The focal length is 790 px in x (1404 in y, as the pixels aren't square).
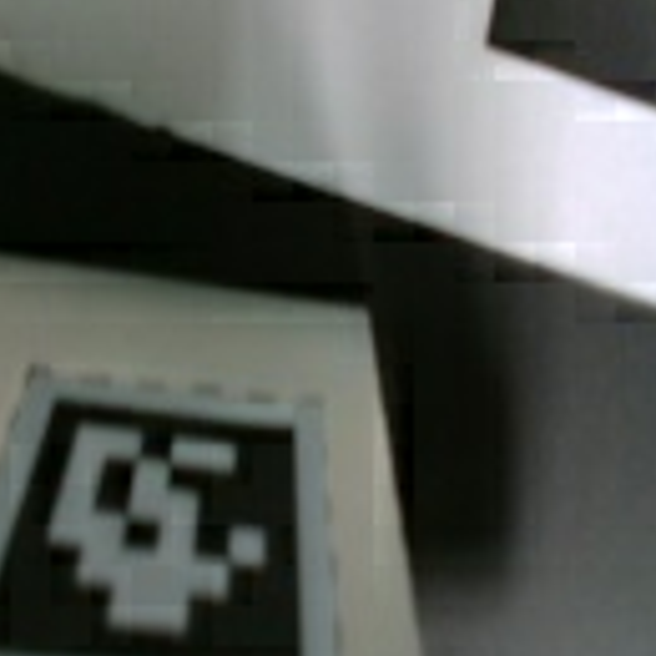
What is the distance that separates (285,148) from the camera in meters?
0.079

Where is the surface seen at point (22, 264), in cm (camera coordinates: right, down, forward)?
(-3.1, -0.4, 7.9)

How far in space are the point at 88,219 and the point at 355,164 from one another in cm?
2.7

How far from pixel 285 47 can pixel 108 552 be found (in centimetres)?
3.5

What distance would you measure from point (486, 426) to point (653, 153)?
23 mm

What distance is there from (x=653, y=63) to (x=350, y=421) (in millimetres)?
37

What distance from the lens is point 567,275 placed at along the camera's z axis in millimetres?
84

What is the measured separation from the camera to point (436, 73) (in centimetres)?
7.9

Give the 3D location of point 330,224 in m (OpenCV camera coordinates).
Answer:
(0.000, -0.006, 0.081)

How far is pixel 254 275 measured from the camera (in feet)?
0.269

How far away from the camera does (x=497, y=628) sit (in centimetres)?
9.3

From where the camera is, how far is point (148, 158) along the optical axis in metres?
0.079

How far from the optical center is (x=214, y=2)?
0.249ft

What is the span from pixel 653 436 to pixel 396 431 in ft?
0.092

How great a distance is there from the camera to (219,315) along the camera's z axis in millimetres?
78

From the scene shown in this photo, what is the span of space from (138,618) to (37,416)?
0.018 meters

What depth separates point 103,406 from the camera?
2.59 inches

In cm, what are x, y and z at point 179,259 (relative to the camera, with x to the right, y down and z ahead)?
(-1.5, -0.4, 8.1)
